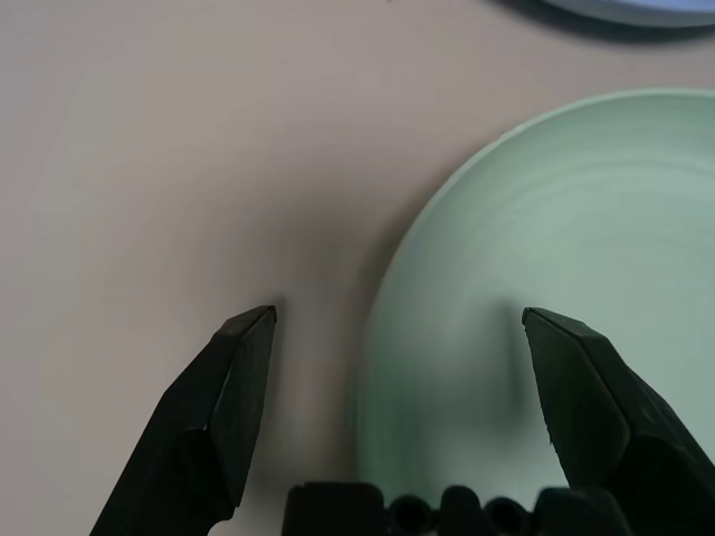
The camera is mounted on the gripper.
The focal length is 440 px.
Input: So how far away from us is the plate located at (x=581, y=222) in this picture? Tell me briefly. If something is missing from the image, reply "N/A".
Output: Somewhere near 14.9 cm.
